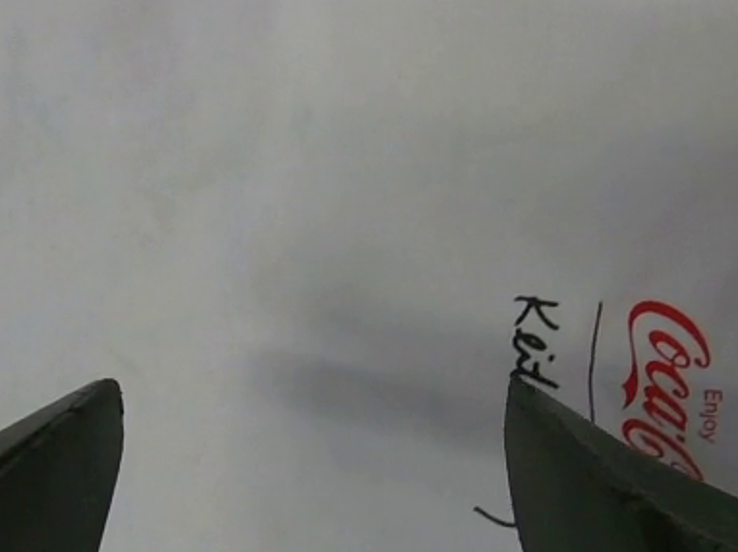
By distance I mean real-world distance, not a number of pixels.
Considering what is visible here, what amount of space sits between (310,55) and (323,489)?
0.111m

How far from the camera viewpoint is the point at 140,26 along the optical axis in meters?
0.189

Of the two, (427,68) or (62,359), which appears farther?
(62,359)

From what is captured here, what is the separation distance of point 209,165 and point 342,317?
51mm

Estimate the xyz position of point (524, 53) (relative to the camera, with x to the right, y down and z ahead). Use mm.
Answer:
(36, -51, 178)

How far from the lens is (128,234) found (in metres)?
0.197

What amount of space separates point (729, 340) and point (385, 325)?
0.081m

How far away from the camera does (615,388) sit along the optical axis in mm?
186

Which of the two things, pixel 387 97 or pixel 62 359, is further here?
pixel 62 359

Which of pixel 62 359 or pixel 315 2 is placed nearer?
pixel 315 2

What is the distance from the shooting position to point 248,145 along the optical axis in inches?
7.46

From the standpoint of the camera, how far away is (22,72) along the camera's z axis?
194 millimetres

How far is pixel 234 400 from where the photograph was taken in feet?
0.655

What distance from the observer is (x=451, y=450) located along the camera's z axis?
0.636 ft

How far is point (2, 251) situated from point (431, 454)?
127 millimetres

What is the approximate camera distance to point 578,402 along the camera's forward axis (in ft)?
0.617

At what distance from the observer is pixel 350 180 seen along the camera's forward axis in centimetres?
18.7

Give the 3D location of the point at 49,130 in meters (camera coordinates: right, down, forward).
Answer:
(-0.083, -0.038, 0.196)

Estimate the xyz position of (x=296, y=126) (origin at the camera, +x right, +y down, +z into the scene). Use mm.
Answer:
(-18, -37, 187)

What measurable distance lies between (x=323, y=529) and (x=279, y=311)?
0.061m
